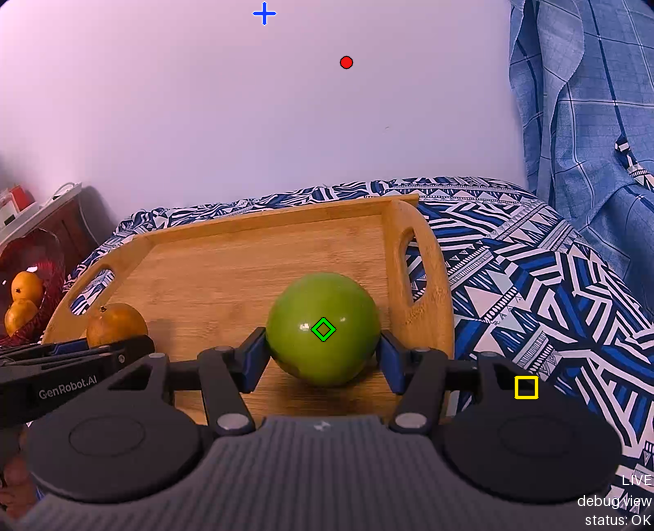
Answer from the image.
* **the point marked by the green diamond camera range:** 11.5cm
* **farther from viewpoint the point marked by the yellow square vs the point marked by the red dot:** the point marked by the red dot
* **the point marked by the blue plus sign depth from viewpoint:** 36.9cm
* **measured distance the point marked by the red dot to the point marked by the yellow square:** 49.6cm
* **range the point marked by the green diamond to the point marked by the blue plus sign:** 51.1cm
